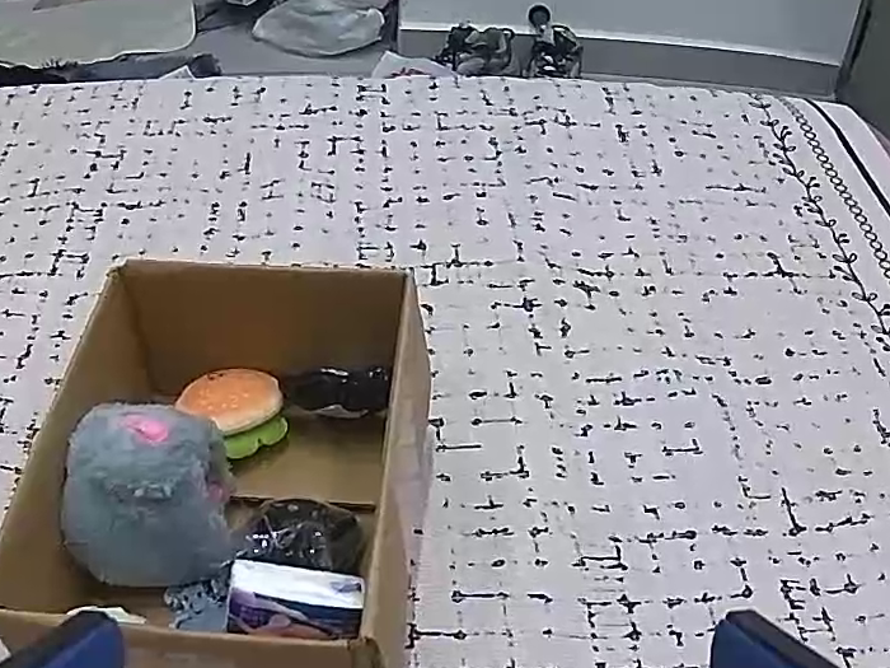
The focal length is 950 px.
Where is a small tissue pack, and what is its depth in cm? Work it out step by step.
Position in the image: (298, 605)
Edges: (226, 593), (362, 613)
Apparent size = √((362 − 226)² + (613 − 593)²) = 137 px
Actual size ≈ 5.2 cm
Depth = focal length × actual size ÷ apparent size = 950 × 5.2 ÷ 137 = 36.1 cm
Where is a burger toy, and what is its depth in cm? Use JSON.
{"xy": [233, 403], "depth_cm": 47.7}
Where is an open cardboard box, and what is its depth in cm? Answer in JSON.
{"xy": [382, 510], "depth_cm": 36.3}
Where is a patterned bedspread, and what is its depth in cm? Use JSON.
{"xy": [685, 375], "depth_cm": 58.1}
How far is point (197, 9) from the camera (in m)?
1.918
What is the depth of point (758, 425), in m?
0.555
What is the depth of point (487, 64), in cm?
162.4
